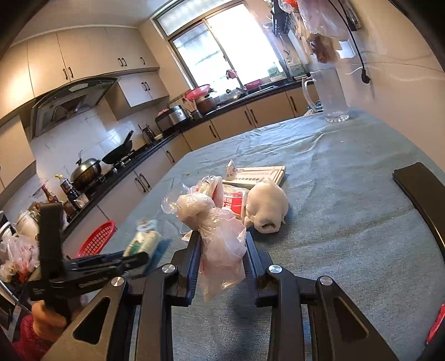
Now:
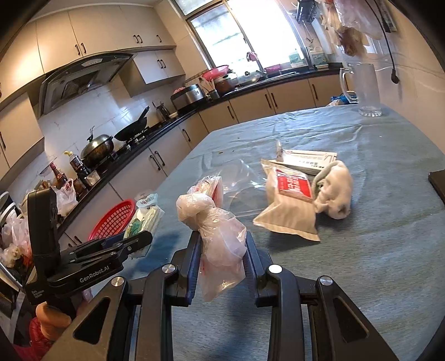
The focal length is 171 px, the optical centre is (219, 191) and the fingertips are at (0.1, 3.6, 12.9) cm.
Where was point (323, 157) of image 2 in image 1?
[270, 172]
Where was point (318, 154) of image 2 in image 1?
[266, 170]
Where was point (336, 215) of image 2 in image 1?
[263, 229]
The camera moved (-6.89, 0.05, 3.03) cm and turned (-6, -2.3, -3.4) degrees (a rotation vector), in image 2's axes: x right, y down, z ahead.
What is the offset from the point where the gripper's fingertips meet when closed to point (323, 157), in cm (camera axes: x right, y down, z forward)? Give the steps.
In image 1: (270, 172)
Lens distortion: too large to triangulate
Estimated depth ≈ 23.3 cm
Right of the camera ≈ 16.6 cm
Down from the camera ≈ -5.5 cm
From the fingertips = (right, down, depth) - fingertips = (16.6, -5.5, 23.3) - (0.1, 3.6, 12.9) = (16.5, -9.1, 10.4) cm
Between the fingers? no
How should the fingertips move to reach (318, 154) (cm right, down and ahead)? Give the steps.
In image 1: (266, 170)
Lens distortion: too large to triangulate
Estimated depth ≈ 24.2 cm
Right of the camera ≈ 16.4 cm
Down from the camera ≈ -6.1 cm
From the fingertips = (right, down, depth) - fingertips = (16.4, -6.1, 24.2) - (0.1, 3.6, 12.9) = (16.3, -9.7, 11.3) cm
Between the fingers? no
